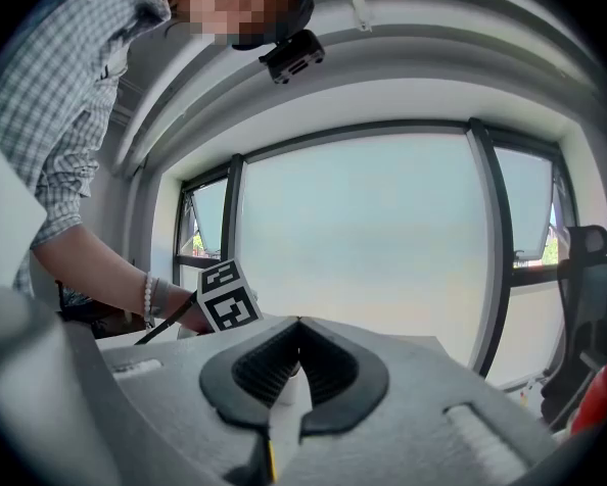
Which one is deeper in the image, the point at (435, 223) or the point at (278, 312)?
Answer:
point at (278, 312)
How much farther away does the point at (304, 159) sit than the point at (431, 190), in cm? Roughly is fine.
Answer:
29
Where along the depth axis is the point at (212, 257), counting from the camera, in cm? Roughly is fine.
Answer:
119
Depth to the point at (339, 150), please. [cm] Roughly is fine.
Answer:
85
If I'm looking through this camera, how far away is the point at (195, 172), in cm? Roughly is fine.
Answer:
125
